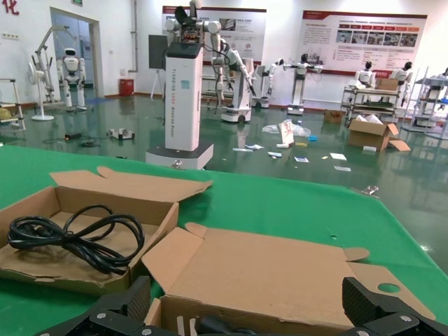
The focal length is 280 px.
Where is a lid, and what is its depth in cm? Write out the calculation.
Pixel: (136, 185)
Opposite edges: (51, 173), (199, 193)
Size in pixels = √((199 − 51)² + (193 − 173)²) = 149 px
Actual size ≈ 30.6 cm
Depth = focal length × actual size ÷ size in pixels = 280 × 30.6 ÷ 149 = 57.5 cm
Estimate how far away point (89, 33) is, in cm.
620.7
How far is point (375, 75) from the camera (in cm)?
645.0
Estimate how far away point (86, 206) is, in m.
0.519
